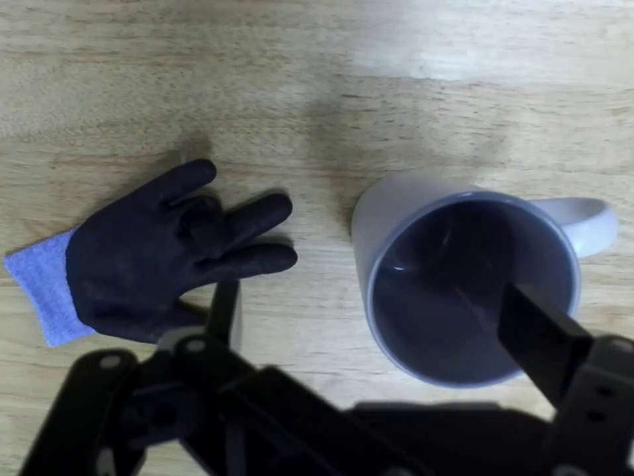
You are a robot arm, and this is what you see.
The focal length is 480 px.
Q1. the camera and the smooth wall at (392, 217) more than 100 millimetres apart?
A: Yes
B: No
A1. A: Yes

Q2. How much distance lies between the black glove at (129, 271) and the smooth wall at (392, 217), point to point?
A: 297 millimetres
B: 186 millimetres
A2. B: 186 millimetres

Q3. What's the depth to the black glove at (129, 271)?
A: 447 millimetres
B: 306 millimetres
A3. B: 306 millimetres

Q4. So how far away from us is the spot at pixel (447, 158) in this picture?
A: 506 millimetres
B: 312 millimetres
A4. B: 312 millimetres

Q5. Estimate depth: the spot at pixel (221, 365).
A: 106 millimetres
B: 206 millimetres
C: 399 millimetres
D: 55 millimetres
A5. A: 106 millimetres

